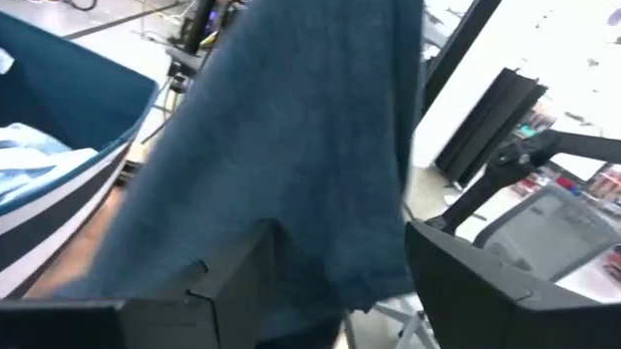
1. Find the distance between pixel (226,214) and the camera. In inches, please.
4.3
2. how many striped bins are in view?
One
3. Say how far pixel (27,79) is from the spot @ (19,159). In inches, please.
8.7
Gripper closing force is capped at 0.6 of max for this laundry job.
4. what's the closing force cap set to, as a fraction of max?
0.6 of max
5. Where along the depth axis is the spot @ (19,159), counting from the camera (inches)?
14.5
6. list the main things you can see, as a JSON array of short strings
["dark blue cloth", "striped bin", "light blue cloth", "gripper fingers", "black jointed arm", "grey chair"]
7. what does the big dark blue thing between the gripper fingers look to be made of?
Fabric
